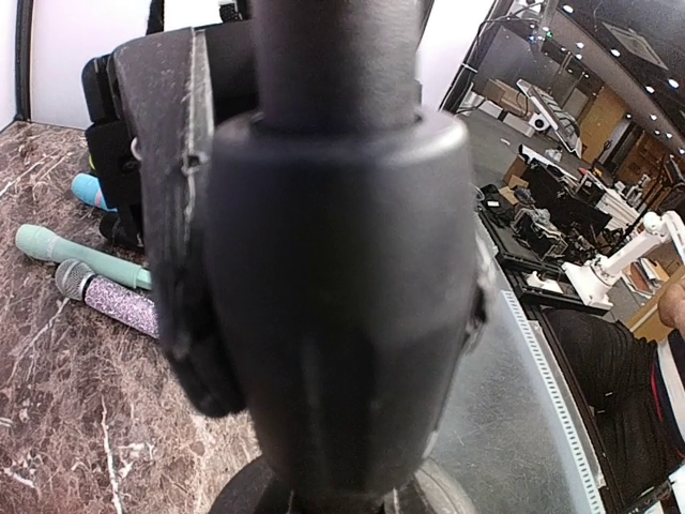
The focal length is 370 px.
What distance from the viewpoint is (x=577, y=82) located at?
3.649m

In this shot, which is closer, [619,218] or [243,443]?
[243,443]

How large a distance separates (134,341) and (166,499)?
7.58 inches

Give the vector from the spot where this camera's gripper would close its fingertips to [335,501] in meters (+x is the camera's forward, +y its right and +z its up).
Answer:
(-0.030, -0.002, 0.005)

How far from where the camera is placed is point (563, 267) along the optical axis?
922 mm

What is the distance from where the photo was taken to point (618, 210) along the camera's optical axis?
2.969 meters

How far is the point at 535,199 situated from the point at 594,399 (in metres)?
3.057

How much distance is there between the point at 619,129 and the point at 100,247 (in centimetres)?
543.9

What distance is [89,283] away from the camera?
380 millimetres

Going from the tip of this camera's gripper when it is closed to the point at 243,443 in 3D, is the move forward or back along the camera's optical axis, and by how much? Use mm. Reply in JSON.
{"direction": "forward", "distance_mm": 263}

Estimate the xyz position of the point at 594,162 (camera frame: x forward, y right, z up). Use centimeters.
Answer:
(395.5, 349.7, 129.0)

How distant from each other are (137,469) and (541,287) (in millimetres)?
880

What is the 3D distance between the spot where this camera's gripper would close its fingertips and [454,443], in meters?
0.429

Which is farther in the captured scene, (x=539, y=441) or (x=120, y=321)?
(x=539, y=441)

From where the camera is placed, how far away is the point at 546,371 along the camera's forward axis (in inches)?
24.14

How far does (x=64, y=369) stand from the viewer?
327mm

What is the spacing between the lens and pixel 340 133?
0.041 meters

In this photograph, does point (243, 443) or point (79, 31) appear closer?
point (243, 443)

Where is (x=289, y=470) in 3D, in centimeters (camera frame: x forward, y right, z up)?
(6.1, -0.8, -4.0)

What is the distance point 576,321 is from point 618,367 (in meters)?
0.165

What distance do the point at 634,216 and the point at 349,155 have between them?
13.983 feet

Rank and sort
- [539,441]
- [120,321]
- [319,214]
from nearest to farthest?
[319,214] < [120,321] < [539,441]

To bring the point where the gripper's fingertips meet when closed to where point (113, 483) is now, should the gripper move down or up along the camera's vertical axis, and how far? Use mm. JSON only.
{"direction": "down", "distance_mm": 167}

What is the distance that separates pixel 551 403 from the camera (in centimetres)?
55.5

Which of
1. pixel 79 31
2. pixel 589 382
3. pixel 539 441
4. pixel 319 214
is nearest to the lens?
pixel 319 214

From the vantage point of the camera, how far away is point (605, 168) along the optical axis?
153.01 inches

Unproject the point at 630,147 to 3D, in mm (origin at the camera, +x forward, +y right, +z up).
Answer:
(3582, 3916, 1464)
